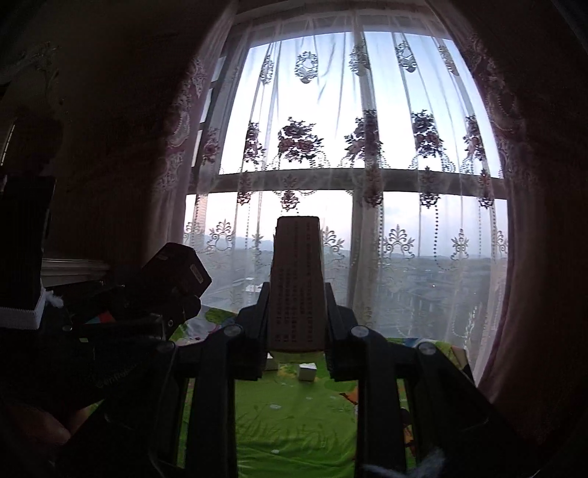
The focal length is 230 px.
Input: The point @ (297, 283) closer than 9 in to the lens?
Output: yes
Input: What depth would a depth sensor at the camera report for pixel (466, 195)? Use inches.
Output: 22.9 in
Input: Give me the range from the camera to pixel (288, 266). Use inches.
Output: 4.0 in
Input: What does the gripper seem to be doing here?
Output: It seems to be picking up or moving a small box.
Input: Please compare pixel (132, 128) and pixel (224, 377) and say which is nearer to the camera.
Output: pixel (224, 377)
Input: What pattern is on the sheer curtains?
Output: dark reddish flowers and ornate scrollwork
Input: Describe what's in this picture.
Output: A dark two-jawed gripper holds a small upright box above a green-covered table, with a bright window and sheer patterned curtains behind it in a dim room.
